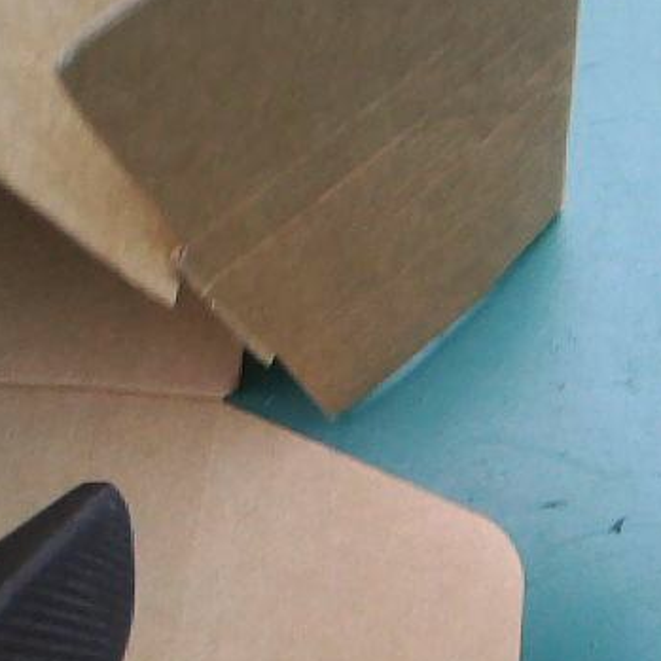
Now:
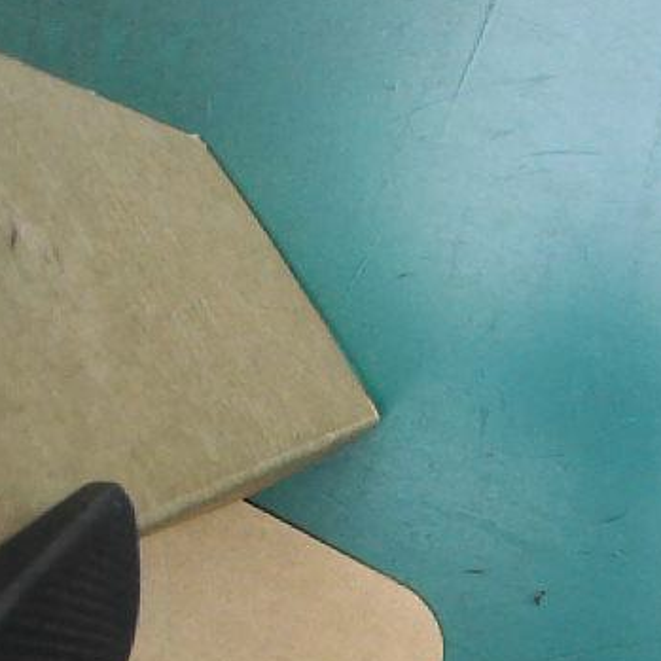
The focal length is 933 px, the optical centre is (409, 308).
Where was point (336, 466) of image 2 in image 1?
[410, 405]
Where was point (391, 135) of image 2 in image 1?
hidden
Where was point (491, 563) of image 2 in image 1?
[570, 489]
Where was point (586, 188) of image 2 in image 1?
[633, 148]
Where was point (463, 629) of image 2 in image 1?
[545, 560]
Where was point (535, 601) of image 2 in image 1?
[617, 524]
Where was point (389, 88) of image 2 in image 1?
hidden
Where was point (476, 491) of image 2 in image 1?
[551, 419]
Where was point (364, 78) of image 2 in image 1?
hidden
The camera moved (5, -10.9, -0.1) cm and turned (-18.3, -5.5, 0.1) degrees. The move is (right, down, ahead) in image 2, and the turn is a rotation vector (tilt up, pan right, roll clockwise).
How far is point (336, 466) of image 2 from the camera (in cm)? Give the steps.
In image 1: (410, 405)
Lens distortion: small
Without the rotation = (410, 405) rotated by (18.3, 5.5, -0.1) degrees = (501, 103)
Shift in y = 103 - 466 = -363 px
Pixels from centre = 103 - 308 = -205 px
Depth = (focal length * move down - pixels from centre * move ahead) / shift = (933 * (-10.9) - (-205) * (-0.1)) / (-363) = (-10169.7 - 20.5) / (-363) = -10190.2 / (-363) = 28.1 cm
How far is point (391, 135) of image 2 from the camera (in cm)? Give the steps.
In image 1: hidden, so can't triangulate
Estimated depth ~ 27.4 cm
